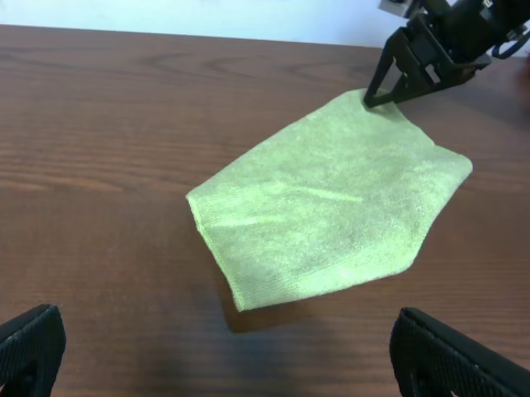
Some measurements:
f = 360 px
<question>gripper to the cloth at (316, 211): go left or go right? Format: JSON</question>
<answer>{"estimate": "right"}</answer>
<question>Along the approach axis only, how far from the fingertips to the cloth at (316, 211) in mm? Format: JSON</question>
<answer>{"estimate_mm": 205}</answer>
